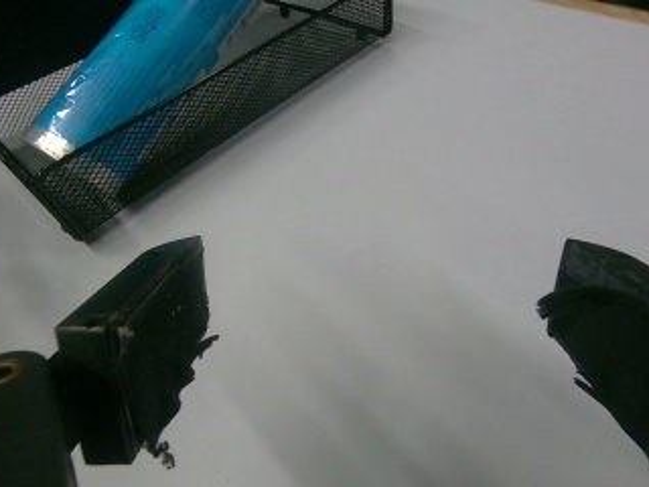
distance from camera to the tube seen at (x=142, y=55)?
258 mm
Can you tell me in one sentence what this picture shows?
Two worn black gripper fingers are open above a white surface, with a shiny blue item lying in a black mesh basket at the upper left.
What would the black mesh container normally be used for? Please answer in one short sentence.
It is normally used to hold and organise small items.
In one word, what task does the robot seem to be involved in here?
Grasping
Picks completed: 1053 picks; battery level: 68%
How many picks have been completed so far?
1053 picks
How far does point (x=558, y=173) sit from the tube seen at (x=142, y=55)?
258 mm
